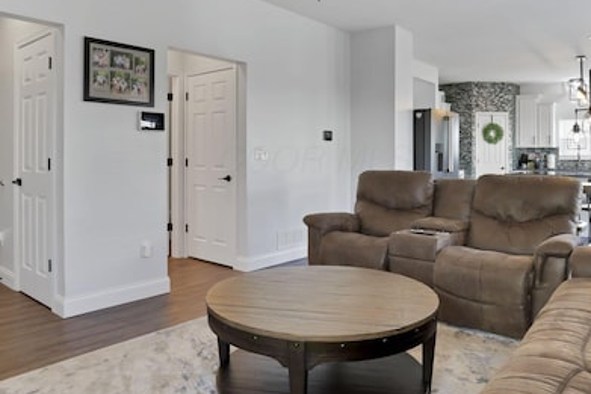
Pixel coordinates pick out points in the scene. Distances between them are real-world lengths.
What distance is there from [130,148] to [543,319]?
3021 mm

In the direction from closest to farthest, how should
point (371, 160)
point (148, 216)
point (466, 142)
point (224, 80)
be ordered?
point (148, 216) → point (224, 80) → point (371, 160) → point (466, 142)

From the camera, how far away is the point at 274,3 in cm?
482

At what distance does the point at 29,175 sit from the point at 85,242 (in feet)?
2.70

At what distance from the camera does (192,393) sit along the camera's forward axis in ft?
7.88

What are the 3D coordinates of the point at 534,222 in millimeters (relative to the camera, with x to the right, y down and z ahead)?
(1701, 178, 3519)

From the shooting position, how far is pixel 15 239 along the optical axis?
13.8ft

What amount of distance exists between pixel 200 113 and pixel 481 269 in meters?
3.26

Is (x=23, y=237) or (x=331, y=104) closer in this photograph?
(x=23, y=237)

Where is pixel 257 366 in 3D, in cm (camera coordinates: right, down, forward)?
(-17, 79, 245)

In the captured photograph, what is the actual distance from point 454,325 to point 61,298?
265 centimetres

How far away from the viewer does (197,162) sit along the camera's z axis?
5.27 metres

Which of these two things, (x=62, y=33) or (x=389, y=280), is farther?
(x=62, y=33)

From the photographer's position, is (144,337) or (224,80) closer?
(144,337)

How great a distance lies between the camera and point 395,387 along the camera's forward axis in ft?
7.31

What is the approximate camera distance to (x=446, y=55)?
7.13 metres

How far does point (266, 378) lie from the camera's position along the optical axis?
7.67 feet

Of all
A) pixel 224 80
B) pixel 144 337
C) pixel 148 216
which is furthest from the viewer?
pixel 224 80

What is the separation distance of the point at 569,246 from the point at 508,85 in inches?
311

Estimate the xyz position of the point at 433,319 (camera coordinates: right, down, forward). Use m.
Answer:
(0.57, 0.50, 2.09)

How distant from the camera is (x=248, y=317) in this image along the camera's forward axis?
204cm

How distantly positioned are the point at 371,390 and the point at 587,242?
214 centimetres

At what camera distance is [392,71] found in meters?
5.58
